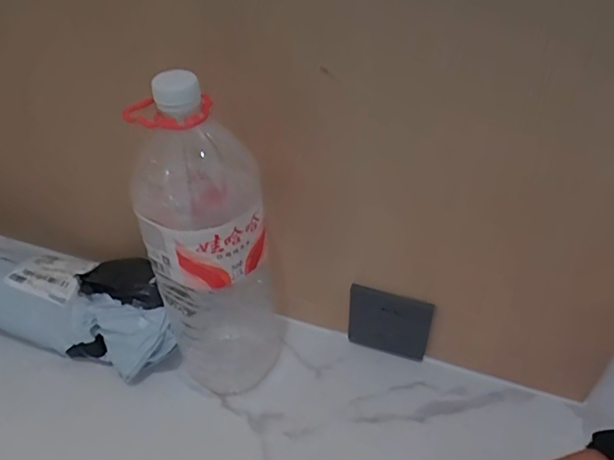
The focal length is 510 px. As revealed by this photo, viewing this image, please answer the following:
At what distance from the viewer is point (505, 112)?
12.46 inches

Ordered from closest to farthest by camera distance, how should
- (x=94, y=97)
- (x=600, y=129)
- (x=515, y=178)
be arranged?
(x=600, y=129), (x=515, y=178), (x=94, y=97)

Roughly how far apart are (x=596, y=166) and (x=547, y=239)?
0.113 metres

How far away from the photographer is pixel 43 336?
566mm

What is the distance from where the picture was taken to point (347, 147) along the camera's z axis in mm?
433

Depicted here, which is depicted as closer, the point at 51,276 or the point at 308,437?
the point at 308,437

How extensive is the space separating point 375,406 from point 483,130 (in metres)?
0.306

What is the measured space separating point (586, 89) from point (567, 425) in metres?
0.370

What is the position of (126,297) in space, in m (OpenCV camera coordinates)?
(-0.190, 0.071, 0.536)

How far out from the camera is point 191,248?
388 millimetres

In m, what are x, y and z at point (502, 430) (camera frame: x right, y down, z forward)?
(0.193, 0.198, 0.506)

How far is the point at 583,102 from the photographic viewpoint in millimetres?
278

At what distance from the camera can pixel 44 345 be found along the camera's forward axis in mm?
566

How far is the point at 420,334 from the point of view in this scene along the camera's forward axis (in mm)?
526

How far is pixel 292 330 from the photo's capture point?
1.943ft

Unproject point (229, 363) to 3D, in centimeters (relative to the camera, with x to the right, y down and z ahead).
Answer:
(-8.5, 14.6, 55.9)

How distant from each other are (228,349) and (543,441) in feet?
1.095

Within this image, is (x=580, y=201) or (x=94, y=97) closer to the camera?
(x=580, y=201)

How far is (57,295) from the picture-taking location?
0.566 m

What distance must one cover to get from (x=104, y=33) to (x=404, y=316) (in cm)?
38.6

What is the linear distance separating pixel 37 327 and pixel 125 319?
0.397 ft

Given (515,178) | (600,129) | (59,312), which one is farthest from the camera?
(59,312)
